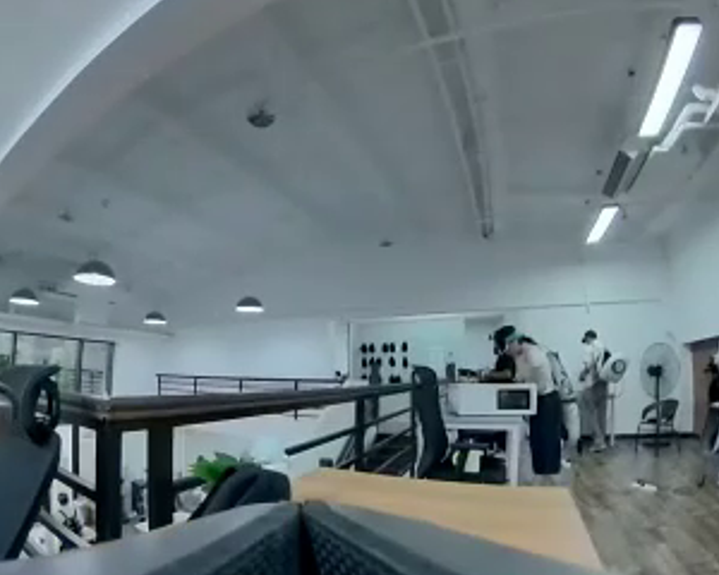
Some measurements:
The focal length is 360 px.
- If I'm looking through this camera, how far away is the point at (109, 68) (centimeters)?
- It's 104 centimeters away.
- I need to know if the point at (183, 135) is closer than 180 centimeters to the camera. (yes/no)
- no
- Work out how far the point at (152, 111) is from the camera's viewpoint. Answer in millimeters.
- About 3031 millimeters from the camera.
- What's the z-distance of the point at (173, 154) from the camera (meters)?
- Roughly 3.74 meters.
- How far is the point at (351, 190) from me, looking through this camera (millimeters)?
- 4896 millimeters from the camera.
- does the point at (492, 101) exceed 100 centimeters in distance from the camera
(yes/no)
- yes
